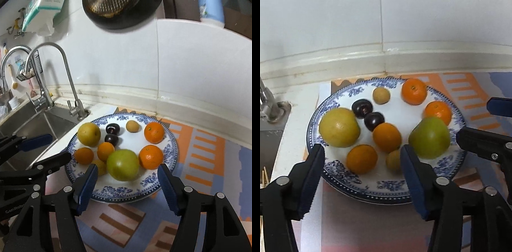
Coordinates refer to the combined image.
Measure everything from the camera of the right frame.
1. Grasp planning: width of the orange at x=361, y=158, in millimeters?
Approximately 36 mm
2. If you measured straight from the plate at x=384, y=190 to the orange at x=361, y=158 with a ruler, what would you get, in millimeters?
Approximately 41 mm
